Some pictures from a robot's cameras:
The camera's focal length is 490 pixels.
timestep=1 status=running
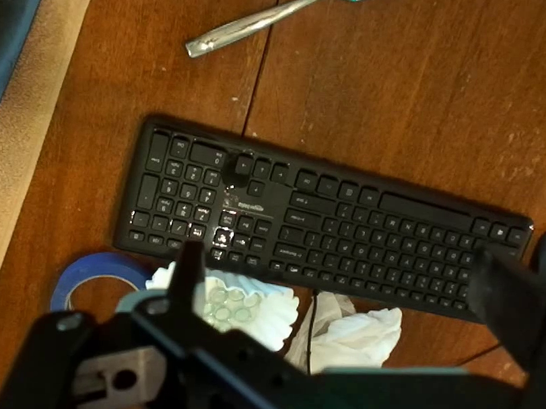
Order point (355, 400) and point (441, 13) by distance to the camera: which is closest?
Point (355, 400)

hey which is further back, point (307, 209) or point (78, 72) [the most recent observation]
Point (307, 209)

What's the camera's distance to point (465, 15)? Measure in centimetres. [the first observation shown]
49.6 centimeters

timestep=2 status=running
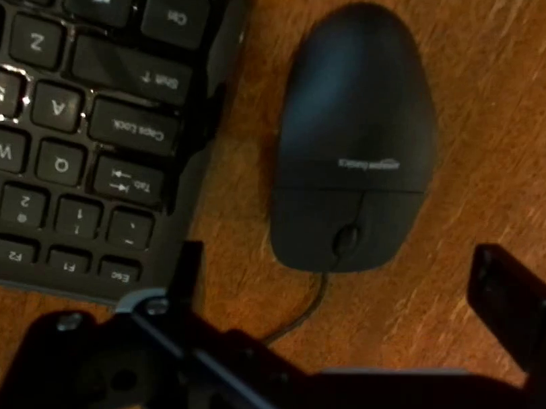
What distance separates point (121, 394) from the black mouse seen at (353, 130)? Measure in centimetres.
10.9 centimeters

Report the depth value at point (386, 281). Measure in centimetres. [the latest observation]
23.8 centimeters

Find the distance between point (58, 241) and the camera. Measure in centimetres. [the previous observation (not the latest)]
48.4 centimeters

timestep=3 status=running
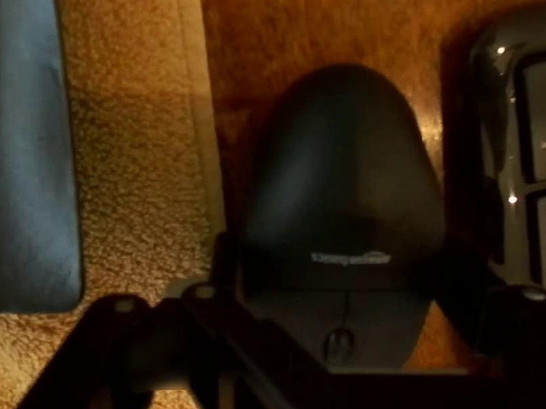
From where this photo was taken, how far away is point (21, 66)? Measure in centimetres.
11.9 centimeters

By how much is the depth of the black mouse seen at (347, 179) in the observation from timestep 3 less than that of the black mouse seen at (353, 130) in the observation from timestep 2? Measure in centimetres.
3.3 centimeters

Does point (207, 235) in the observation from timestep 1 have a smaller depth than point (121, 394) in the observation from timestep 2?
No

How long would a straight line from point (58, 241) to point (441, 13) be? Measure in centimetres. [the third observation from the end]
43.9 centimeters

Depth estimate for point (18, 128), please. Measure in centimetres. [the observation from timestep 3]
12.1 centimeters

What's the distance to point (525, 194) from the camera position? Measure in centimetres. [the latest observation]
16.1 centimeters

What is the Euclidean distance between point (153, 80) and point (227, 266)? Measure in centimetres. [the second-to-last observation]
9.2 centimeters

